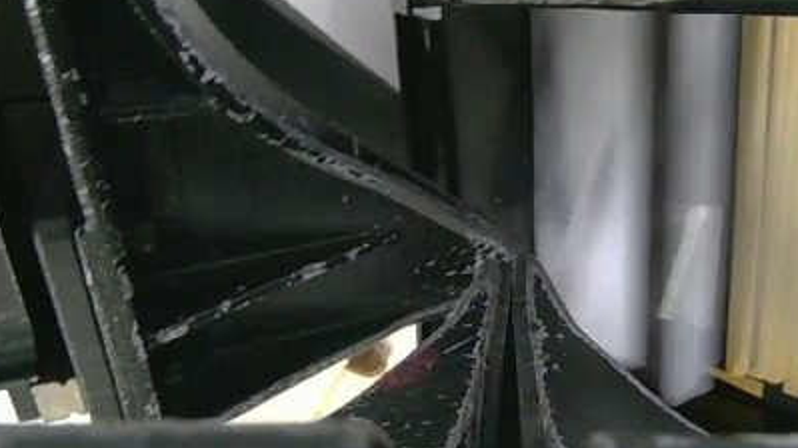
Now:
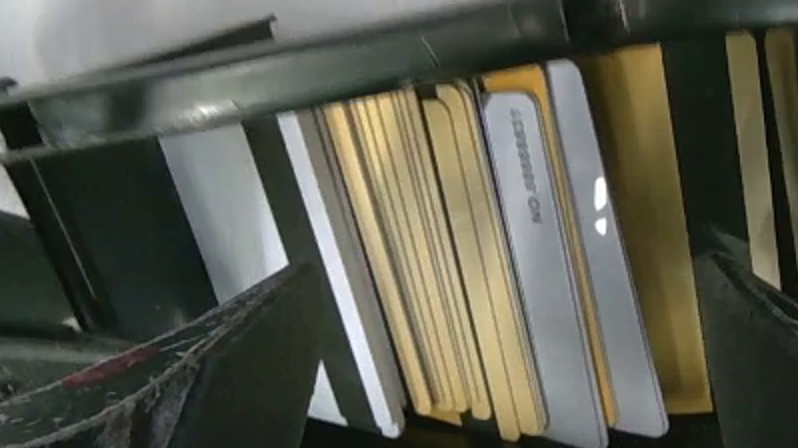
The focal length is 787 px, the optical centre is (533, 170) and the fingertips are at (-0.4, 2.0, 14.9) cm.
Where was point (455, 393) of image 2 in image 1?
[776, 362]
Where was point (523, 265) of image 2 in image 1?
out of view
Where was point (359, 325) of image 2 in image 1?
[703, 267]
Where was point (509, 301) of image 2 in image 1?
out of view
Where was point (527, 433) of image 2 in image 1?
out of view
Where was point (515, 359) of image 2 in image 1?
out of view
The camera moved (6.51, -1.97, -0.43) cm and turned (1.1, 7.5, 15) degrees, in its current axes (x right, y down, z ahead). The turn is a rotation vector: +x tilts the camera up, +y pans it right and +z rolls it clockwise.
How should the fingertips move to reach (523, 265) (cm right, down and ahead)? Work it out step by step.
Same point in image 1: out of view, so can't triangulate
Depth by eye ≈ 16.8 cm
Right of the camera = (x - centre x) · depth / focal length = (523 - 533) · 16.8 / 787 = -0.2 cm
Down from the camera = (y - centre y) · depth / focal length = (265 - 170) · 16.8 / 787 = 2.0 cm
Offset = (right, down, depth) - fingertips = (-0.2, 2.0, 16.8) - (-0.4, 2.0, 14.9) = (0.2, 0.0, 1.9) cm
Between the fingers? maybe
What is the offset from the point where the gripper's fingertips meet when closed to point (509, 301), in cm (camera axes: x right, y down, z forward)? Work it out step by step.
Same point in image 1: out of view, so can't triangulate
Depth by eye ≈ 17.2 cm
Right of the camera = (x - centre x) · depth / focal length = (509 - 533) · 17.2 / 787 = -0.5 cm
Down from the camera = (y - centre y) · depth / focal length = (301 - 170) · 17.2 / 787 = 2.9 cm
Offset = (right, down, depth) - fingertips = (-0.5, 2.9, 17.2) - (-0.4, 2.0, 14.9) = (-0.1, 0.9, 2.3) cm
Between the fingers? no
